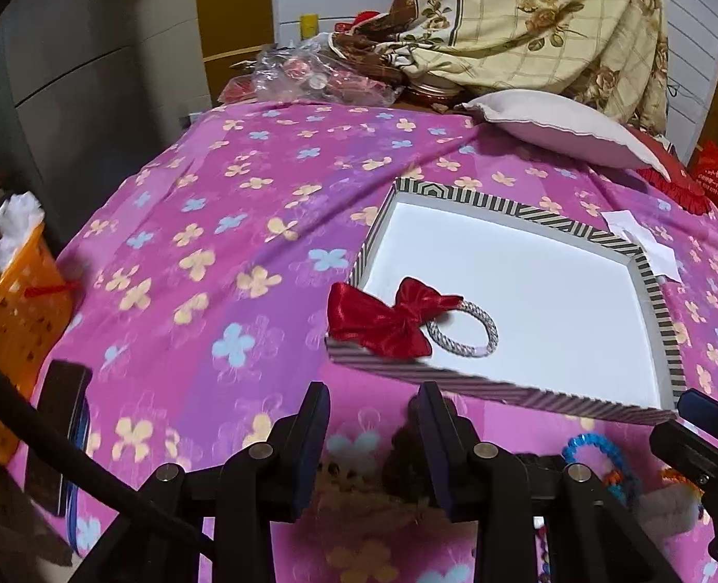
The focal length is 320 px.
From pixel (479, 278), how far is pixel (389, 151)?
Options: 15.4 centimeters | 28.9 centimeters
28.9 centimeters
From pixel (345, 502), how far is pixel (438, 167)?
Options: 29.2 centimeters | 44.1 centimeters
44.1 centimeters
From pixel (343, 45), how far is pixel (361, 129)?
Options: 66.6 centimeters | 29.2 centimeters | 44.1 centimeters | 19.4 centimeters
44.1 centimeters
